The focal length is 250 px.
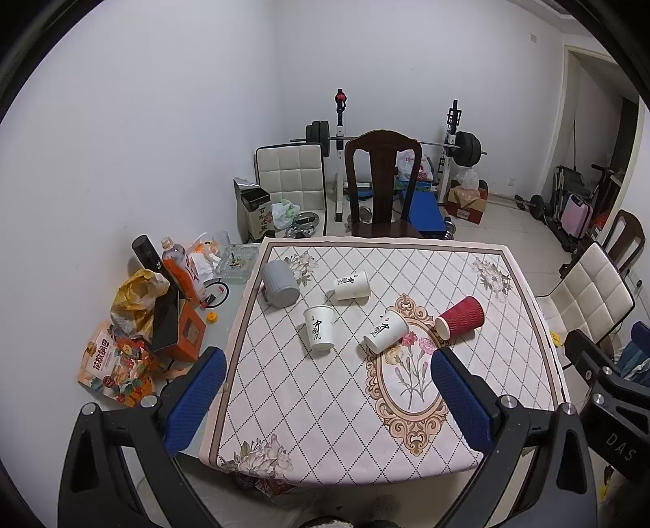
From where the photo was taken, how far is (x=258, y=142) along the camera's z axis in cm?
142.7

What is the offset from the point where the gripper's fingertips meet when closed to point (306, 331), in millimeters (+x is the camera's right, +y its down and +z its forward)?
(-51, 110, 492)

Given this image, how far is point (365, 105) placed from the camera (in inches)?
75.10

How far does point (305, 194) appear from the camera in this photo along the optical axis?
1516 mm

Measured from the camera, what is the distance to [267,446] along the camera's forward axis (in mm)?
424

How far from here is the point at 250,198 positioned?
3.893 ft

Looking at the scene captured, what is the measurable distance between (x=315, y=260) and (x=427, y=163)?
6.164ft

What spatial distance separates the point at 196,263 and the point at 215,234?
15.0 cm

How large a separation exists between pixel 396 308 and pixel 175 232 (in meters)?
0.755

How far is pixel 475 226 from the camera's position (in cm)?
210.4

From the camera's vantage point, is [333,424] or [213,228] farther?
[213,228]

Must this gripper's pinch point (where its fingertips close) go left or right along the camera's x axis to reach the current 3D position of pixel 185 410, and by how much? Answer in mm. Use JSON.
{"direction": "left", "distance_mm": 52}

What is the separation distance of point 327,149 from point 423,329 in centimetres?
183.7

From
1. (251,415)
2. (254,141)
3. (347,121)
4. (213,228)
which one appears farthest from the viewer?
(347,121)

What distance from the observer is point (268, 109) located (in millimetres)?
1525

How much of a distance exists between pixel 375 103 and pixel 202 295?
2197mm

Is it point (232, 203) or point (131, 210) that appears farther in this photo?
point (232, 203)

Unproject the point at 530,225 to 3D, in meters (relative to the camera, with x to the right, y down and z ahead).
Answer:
(2.356, -0.569, 2.128)

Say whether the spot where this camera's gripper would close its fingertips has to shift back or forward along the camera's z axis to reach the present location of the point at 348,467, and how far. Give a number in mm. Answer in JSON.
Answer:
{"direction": "forward", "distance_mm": 259}

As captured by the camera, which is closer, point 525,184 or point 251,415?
point 251,415

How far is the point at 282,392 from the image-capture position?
513mm

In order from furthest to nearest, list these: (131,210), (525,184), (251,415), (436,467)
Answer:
(525,184), (131,210), (251,415), (436,467)

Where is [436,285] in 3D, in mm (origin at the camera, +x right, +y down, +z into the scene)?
(329, 33, 696)

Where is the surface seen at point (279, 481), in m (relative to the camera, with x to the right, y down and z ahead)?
(-0.099, 0.426, 0.377)

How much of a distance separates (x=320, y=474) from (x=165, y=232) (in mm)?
805

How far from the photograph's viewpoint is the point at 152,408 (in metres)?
0.062

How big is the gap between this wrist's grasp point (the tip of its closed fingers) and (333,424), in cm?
43.2
